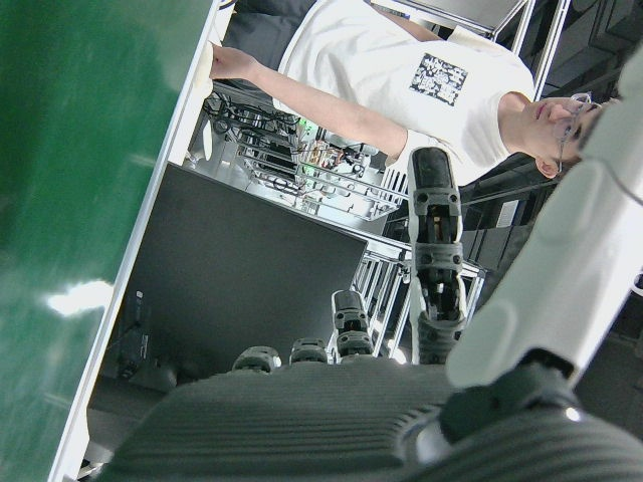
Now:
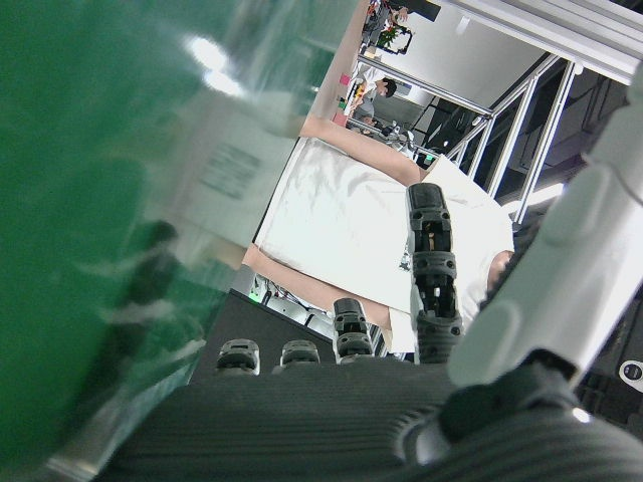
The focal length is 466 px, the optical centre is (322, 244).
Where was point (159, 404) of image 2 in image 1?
on the gripper
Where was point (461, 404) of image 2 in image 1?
on the gripper
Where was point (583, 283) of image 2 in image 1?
moved
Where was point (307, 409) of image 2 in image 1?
on the gripper
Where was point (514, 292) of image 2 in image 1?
on the gripper
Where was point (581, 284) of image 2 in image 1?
moved
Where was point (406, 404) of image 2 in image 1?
on the gripper
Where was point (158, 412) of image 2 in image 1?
on the gripper
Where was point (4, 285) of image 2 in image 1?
out of view
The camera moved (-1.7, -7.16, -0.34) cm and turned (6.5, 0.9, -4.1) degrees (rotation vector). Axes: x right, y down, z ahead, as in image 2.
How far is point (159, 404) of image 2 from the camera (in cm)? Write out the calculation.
Match in image 1: it moves with the camera, so can't triangulate
Estimated depth ~ 9.2 cm
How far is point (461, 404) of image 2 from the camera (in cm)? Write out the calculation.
Match in image 1: it moves with the camera, so can't triangulate
Estimated depth ~ 7.4 cm
